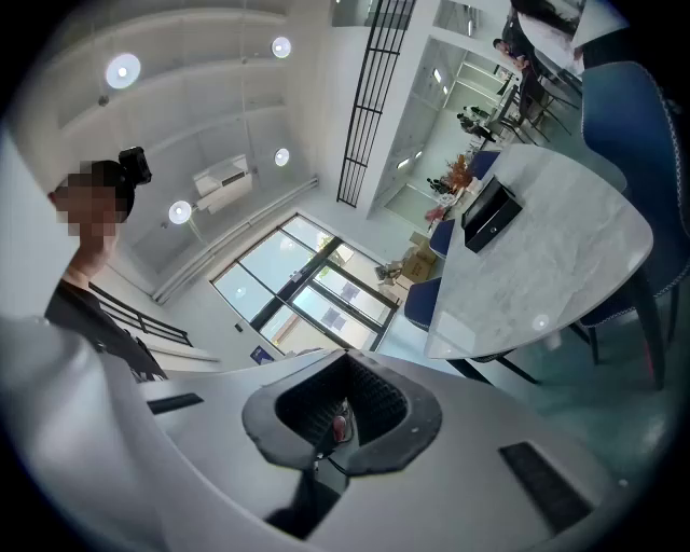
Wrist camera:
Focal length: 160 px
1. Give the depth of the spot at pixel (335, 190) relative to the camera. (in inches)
200.4 in, roughly.
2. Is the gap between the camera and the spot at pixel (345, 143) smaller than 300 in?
yes
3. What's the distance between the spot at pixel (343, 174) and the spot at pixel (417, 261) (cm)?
Around 339.3 cm, point to point.
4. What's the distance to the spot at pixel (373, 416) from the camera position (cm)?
The spot at pixel (373, 416) sits about 7.3 cm away.
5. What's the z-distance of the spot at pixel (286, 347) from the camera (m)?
3.175 m from the camera.
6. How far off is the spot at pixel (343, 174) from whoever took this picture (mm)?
4490 mm or so.
